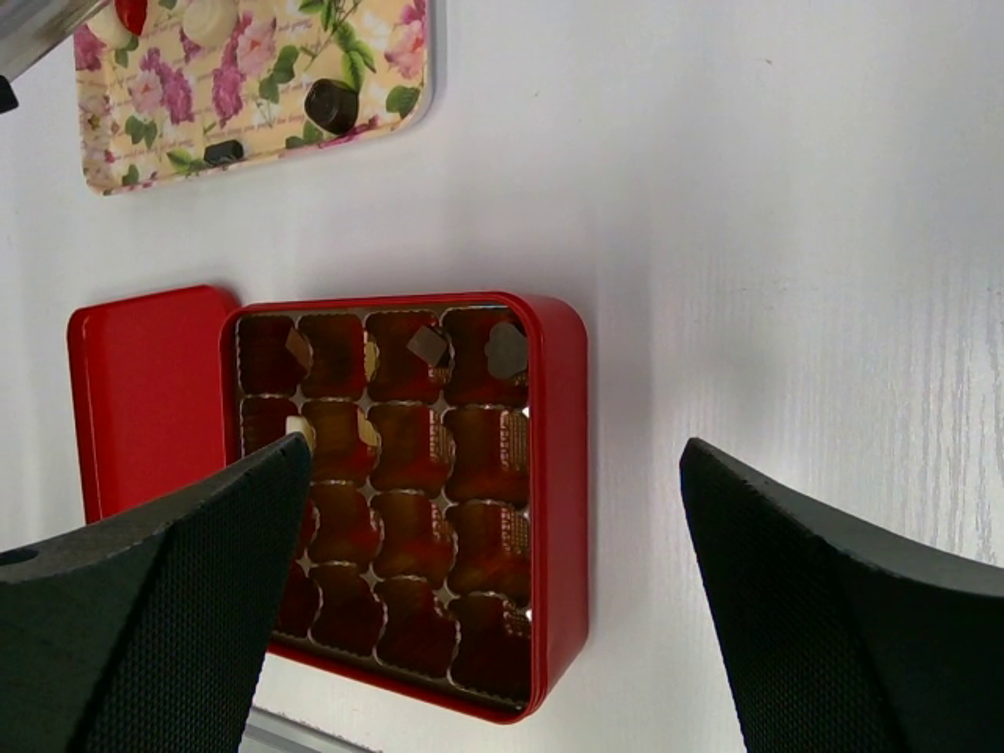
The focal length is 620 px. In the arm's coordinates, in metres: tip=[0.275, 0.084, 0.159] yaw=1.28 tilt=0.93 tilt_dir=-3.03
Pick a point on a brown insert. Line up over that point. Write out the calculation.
Brown insert: at (416, 548)
Going straight down, the gripper lands at: (649, 404)
Gap right in the picture ≈ -0.111 m
Gap up in the picture ≈ -0.077 m
Picture right, in the arm's axes = (cos(yaw), sin(yaw)) = (cos(1.28), sin(1.28)) = (0.287, 0.958)
Picture up, in the arm's axes = (-sin(yaw), cos(yaw)) = (-0.958, 0.287)
Move = gap right × picture right + gap up × picture up = -0.111 × (0.287, 0.958) + (-0.077) × (-0.958, 0.287) = (0.042, -0.128) m
New position = tip + move = (0.275, 0.084) + (0.042, -0.128) = (0.317, -0.044) m
Distance to move = √(0.042² + (-0.128)²) = 0.135 m
Lined up already (within 0.02 m)? 0.135 ≥ 0.02, so no
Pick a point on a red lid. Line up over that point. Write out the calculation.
Red lid: at (145, 353)
Going straight down, the gripper lands at: (649, 404)
Gap right in the picture ≈ -0.365 m
Gap up in the picture ≈ 0.019 m
Picture right, in the arm's axes = (cos(yaw), sin(yaw)) = (cos(1.28), sin(1.28)) = (0.287, 0.958)
Picture up, in the arm's axes = (-sin(yaw), cos(yaw)) = (-0.958, 0.287)
Move = gap right × picture right + gap up × picture up = -0.365 × (0.287, 0.958) + 0.019 × (-0.958, 0.287) = (-0.123, -0.344) m
New position = tip + move = (0.275, 0.084) + (-0.123, -0.344) = (0.152, -0.260) m
Distance to move = √((-0.123)² + (-0.344)²) = 0.365 m
Lined up already (within 0.02 m)? 0.365 ≥ 0.02, so no
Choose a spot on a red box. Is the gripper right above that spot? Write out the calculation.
Red box: at (159, 388)
Going straight down, the gripper lands at: (649, 404)
Gap right in the picture ≈ -0.351 m
Gap up in the picture ≈ -0.005 m (measured in the arm's xy plane; from this camera angle, the point appears above the landing spot)
Picture right, in the arm's axes = (cos(yaw), sin(yaw)) = (cos(1.28), sin(1.28)) = (0.287, 0.958)
Picture up, in the arm's axes = (-sin(yaw), cos(yaw)) = (-0.958, 0.287)
Move = gap right × picture right + gap up × picture up = -0.351 × (0.287, 0.958) + (-0.005) × (-0.958, 0.287) = (-0.096, -0.338) m
New position = tip + move = (0.275, 0.084) + (-0.096, -0.338) = (0.179, -0.254) m
Distance to move = √((-0.096)² + (-0.338)²) = 0.351 m
Lined up (within 0.02 m)? 0.351 ≥ 0.02, so no
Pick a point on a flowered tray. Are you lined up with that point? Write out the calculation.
Flowered tray: at (162, 98)
Going straight down, the gripper lands at: (649, 404)
Gap right in the picture ≈ -0.327 m
Gap up in the picture ≈ 0.191 m
Picture right, in the arm's axes = (cos(yaw), sin(yaw)) = (cos(1.28), sin(1.28)) = (0.287, 0.958)
Picture up, in the arm's axes = (-sin(yaw), cos(yaw)) = (-0.958, 0.287)
Move = gap right × picture right + gap up × picture up = -0.327 × (0.287, 0.958) + 0.191 × (-0.958, 0.287) = (-0.277, -0.258) m
New position = tip + move = (0.275, 0.084) + (-0.277, -0.258) = (-0.002, -0.174) m
Distance to move = √((-0.277)² + (-0.258)²) = 0.379 m
Lined up (within 0.02 m)? 0.379 ≥ 0.02, so no
